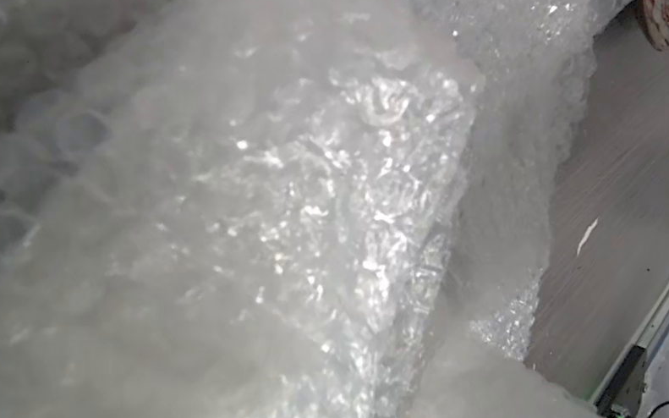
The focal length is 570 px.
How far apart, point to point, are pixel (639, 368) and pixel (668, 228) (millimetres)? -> 132 millimetres
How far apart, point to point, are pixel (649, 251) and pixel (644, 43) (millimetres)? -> 205 millimetres
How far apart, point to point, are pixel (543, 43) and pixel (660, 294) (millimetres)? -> 469 millimetres
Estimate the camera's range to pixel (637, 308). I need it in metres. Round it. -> 0.54 metres
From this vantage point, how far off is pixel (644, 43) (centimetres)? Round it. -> 40 centimetres
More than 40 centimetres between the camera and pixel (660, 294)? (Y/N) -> Y
